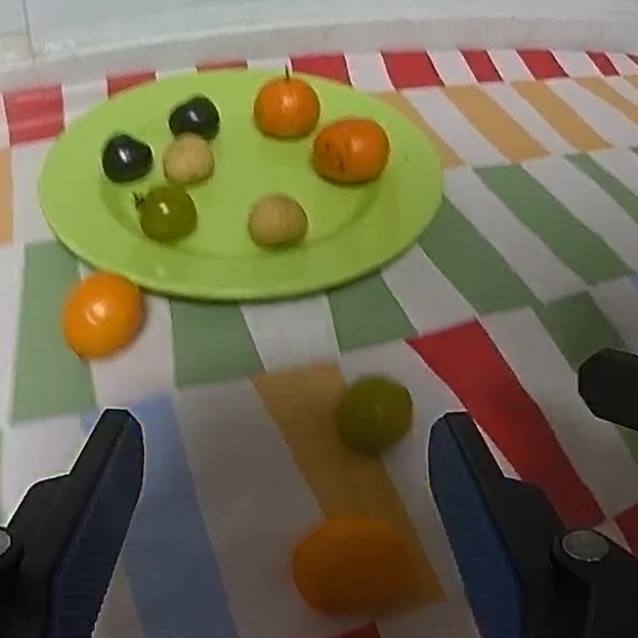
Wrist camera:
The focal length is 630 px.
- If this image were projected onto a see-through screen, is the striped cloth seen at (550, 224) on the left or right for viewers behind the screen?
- left
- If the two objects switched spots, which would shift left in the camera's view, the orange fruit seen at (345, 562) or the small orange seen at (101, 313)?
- the orange fruit
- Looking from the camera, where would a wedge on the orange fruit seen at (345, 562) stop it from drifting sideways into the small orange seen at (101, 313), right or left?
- left
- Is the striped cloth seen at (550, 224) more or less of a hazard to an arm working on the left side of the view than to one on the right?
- less
